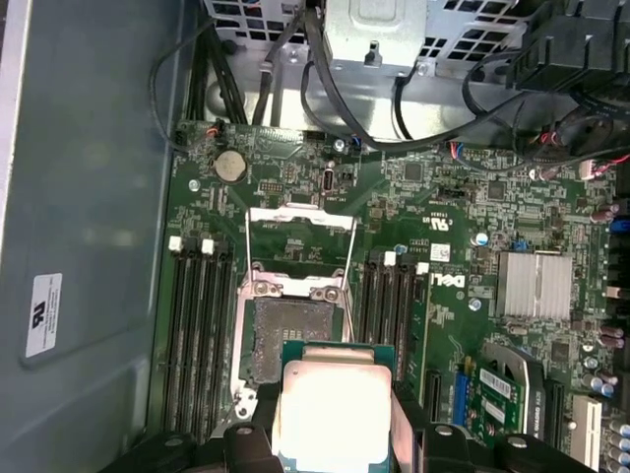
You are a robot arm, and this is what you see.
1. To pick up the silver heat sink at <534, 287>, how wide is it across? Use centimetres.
4.7 cm or so.
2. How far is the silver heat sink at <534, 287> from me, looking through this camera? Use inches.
Approximately 9.9 in.
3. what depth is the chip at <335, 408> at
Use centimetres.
14.9 cm.
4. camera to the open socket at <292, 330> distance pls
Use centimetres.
About 25.5 cm from the camera.
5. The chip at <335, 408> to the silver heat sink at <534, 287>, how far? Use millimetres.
~174 mm
